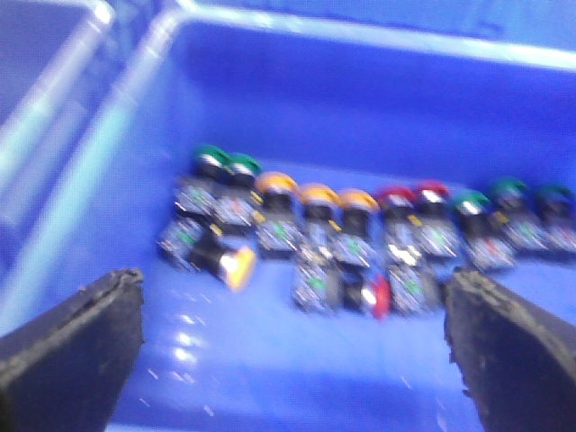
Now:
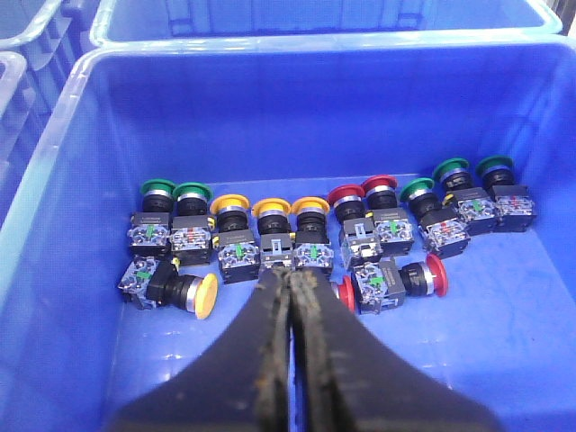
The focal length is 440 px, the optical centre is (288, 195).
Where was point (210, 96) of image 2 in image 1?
[281, 75]
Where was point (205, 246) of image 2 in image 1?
[249, 222]
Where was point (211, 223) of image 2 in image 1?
[259, 202]
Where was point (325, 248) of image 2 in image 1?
[366, 247]
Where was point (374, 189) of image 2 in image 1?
[426, 198]
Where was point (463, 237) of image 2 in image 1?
[509, 262]
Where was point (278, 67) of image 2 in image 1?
[356, 58]
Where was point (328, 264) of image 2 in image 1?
[367, 263]
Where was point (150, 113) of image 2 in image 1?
[219, 82]
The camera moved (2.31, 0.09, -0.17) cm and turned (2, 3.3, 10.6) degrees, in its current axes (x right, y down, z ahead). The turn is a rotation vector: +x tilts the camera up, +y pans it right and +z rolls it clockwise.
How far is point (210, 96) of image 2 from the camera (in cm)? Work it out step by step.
Same point in image 1: (281, 75)
Lens distortion: small
With the camera's turn undone = (281, 75) rotated by (-2, -3.3, -10.6) degrees = (235, 96)
Parallax in x = 235 − 210 = 25 px
Pixels from centre = 235 − 288 = -53 px
Depth = (focal length × move right − pixels from centre × move ahead) ÷ parallax = (440 × 2.31 − (-53) × (-0.17)) ÷ 25 = (1016.4 − 9.01) ÷ 25 = 1007.39 ÷ 25 = 40.3 cm
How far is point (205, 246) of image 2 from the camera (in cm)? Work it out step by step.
Same point in image 1: (249, 222)
Lens distortion: small
With the camera's turn undone = (249, 222) rotated by (-2, -3.3, -10.6) degrees = (230, 247)
Parallax in x = 230 − 205 = 25 px
Pixels from centre = 230 − 288 = -58 px
Depth = (focal length × move right − pixels from centre × move ahead) ÷ parallax = (440 × 2.31 − (-58) × (-0.17)) ÷ 25 = (1016.4 − 9.86) ÷ 25 = 1006.54 ÷ 25 = 40.3 cm
